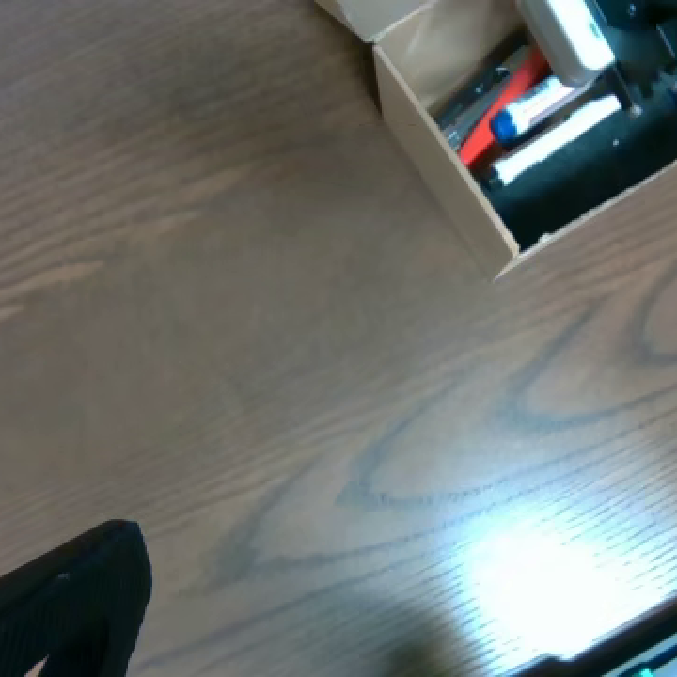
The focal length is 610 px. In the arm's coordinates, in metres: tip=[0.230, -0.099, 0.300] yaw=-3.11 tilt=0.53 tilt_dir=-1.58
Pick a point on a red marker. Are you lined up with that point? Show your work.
Red marker: pixel (480, 132)
Going straight down, the gripper lands at: (409, 425)
Offset right in the image ≈ 0.044 m
Offset up in the image ≈ 0.190 m
Image right, in the arm's axes = (cos(yaw), sin(yaw)) = (cos(-3.11), sin(-3.11)) = (-1.000, -0.032)
Image up, in the arm's axes = (-sin(yaw), cos(yaw)) = (0.032, -1.000)
Move = offset right * image right + offset up * image up = 0.044 * (-1.000, -0.032) + 0.190 * (0.032, -1.000) = (-0.038, -0.191) m
Target = tip + move = (0.230, -0.099) + (-0.038, -0.191) = (0.192, -0.290) m
Distance to move = sqrt((-0.038)^2 + (-0.191)^2) = 0.195 m
Lined up (within 0.02 m)? 0.195 >= 0.02, so no
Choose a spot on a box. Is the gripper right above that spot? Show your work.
Box: pixel (433, 36)
Going straight down, the gripper lands at: (409, 425)
Offset right in the image ≈ 0.011 m
Offset up in the image ≈ 0.224 m
Image right, in the arm's axes = (cos(yaw), sin(yaw)) = (cos(-3.11), sin(-3.11)) = (-1.000, -0.032)
Image up, in the arm's axes = (-sin(yaw), cos(yaw)) = (0.032, -1.000)
Move = offset right * image right + offset up * image up = 0.011 * (-1.000, -0.032) + 0.224 * (0.032, -1.000) = (-0.004, -0.224) m
Target = tip + move = (0.230, -0.099) + (-0.004, -0.224) = (0.226, -0.323) m
Distance to move = sqrt((-0.004)^2 + (-0.224)^2) = 0.224 m
Lined up (within 0.02 m)? 0.224 >= 0.02, so no
